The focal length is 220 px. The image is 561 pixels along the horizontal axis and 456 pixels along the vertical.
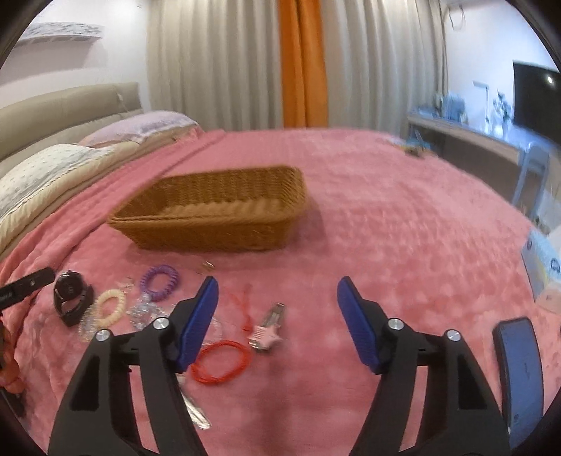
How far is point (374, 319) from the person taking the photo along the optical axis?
2.98 inches

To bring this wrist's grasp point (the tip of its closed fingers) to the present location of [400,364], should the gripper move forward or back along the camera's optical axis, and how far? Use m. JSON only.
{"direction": "back", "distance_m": 0.079}

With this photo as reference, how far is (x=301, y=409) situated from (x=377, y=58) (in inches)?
94.02

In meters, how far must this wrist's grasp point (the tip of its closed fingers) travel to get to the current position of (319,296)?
0.09

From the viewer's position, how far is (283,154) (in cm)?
68.4

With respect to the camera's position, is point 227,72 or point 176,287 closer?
point 176,287

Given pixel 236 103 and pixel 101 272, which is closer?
pixel 101 272

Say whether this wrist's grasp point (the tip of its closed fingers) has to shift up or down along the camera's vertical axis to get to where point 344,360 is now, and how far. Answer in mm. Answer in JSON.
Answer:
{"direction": "down", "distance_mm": 68}

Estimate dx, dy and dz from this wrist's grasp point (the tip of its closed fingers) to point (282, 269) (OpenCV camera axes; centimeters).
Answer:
(0.2, 1.0, 10.9)

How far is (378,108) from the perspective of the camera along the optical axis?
5.597 feet

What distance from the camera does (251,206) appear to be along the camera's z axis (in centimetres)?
36.0

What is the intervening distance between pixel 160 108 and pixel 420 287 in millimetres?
2526

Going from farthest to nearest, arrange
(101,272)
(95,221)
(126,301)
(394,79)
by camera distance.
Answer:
1. (394,79)
2. (95,221)
3. (101,272)
4. (126,301)

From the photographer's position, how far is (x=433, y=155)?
29.90 inches

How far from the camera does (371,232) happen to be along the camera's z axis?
28.8cm

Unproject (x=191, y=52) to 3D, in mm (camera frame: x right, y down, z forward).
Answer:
(-870, -1728, 1457)

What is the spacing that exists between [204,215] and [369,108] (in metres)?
2.10

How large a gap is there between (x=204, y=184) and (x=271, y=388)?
1.159 ft

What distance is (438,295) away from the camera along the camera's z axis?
179 mm

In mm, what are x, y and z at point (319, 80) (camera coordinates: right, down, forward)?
(364, -1360, 1628)

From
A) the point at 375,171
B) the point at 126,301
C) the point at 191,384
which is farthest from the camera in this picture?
the point at 375,171

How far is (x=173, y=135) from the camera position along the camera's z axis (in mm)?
1038

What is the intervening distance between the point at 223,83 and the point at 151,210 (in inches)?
74.17

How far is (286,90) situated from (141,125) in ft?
4.54

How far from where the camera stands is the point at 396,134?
182.3 centimetres

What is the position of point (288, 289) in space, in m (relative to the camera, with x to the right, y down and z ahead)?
(0.008, 0.062, 0.212)

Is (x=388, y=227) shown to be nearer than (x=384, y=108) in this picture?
Yes
